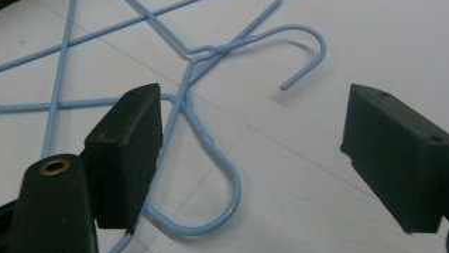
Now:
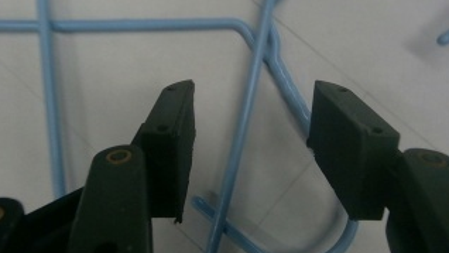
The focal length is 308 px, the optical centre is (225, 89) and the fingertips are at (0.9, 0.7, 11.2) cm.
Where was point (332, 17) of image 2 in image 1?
[224, 88]
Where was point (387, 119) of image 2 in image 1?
[263, 139]
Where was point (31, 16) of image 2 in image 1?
[48, 102]
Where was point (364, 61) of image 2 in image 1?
[246, 109]
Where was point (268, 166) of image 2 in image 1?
[184, 173]
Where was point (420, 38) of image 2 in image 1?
[278, 94]
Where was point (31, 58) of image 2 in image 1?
[41, 124]
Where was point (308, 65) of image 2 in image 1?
[211, 114]
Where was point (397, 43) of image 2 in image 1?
[265, 97]
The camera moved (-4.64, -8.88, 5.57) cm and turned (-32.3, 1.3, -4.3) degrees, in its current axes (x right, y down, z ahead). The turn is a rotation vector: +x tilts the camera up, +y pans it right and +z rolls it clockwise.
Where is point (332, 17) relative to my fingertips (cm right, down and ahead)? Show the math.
In image 1: (224, 88)
Lens distortion: small
With the camera's turn undone = (224, 88) rotated by (32.3, -1.3, 4.3) degrees = (224, -107)
Parallax in y = -107 - 17 = -124 px
Pixels from centre = -107 - 89 = -196 px
Depth = (focal length × move down - pixels from centre × move ahead) / parallax = (308 × (-8.88) - (-196) × 5.57) / (-124) = (-2735.04 - (-1091.72)) / (-124) = -1643.32 / (-124) = 13.3 cm
Right of the camera = (x - centre x) × depth / focal length = (332 - 225) × 13.3 / 308 = 4.6 cm
Down from the camera = (y - centre y) × depth / focal length = (17 - 89) × 13.3 / 308 = -3.1 cm
From the fingertips = (right, down, depth) - fingertips = (4.6, -3.1, 13.3) - (0.9, 0.7, 11.2) = (3.7, -3.8, 2.1) cm
Would closing now pinch that exact spot? no
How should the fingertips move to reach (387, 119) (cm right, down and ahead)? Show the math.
In image 1: (263, 139)
Lens distortion: small
With the camera's turn undone = (263, 139) rotated by (32.3, -1.3, 4.3) degrees = (261, -39)
Parallax in y = -39 - 119 = -158 px
Pixels from centre = -39 - 89 = -128 px
Depth = (focal length × move down - pixels from centre × move ahead) / parallax = (308 × (-8.88) - (-128) × 5.57) / (-158) = (-2735.04 - (-712.96)) / (-158) = -2022.08 / (-158) = 12.8 cm
Right of the camera = (x - centre x) × depth / focal length = (387 - 225) × 12.8 / 308 = 6.7 cm
Down from the camera = (y - centre y) × depth / focal length = (119 - 89) × 12.8 / 308 = 1.2 cm
From the fingertips = (right, down, depth) - fingertips = (6.7, 1.2, 12.8) - (0.9, 0.7, 11.2) = (5.8, 0.5, 1.6) cm
Would closing now pinch that exact spot? no
